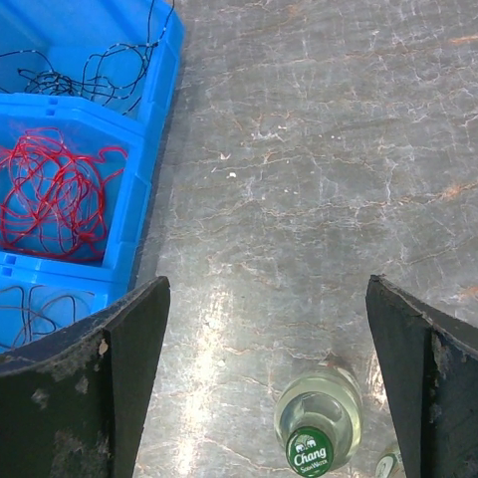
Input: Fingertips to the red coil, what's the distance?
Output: It measures 445 mm.
